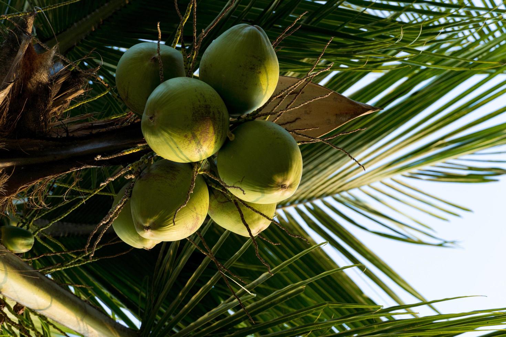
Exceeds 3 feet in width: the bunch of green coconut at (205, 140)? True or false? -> False.
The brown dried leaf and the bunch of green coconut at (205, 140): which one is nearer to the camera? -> The bunch of green coconut.
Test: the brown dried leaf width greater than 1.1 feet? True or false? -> False.
